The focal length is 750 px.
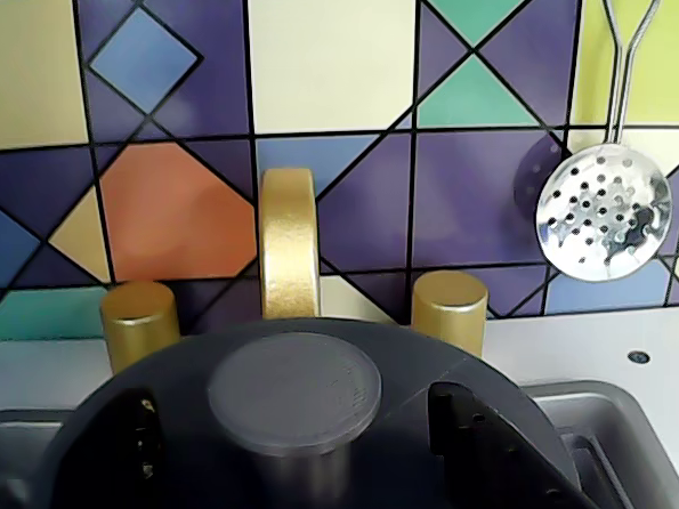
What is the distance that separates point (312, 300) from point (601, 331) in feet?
0.504

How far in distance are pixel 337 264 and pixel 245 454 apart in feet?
0.628

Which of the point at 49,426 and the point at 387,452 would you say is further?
the point at 49,426

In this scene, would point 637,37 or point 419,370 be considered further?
point 637,37

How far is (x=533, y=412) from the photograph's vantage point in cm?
14.6

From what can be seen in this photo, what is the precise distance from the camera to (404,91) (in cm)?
27.0

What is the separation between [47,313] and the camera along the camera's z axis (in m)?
0.307

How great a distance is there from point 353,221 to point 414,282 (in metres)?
0.038

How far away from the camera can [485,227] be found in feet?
0.977

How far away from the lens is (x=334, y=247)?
0.977 ft

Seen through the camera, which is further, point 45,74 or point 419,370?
point 45,74

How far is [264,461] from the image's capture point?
10.9 centimetres

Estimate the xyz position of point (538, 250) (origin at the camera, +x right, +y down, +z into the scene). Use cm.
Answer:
(8.2, -0.2, 30.4)

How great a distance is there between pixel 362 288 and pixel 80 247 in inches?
4.48

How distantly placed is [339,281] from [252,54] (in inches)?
3.84

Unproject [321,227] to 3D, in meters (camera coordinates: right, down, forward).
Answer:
(-0.007, -0.010, 0.294)

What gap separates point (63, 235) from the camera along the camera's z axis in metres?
0.290

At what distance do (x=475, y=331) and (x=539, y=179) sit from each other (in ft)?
0.220

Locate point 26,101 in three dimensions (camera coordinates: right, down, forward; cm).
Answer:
(-11.3, -5.5, 26.4)

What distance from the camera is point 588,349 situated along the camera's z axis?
0.970 ft

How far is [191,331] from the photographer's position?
31.3cm
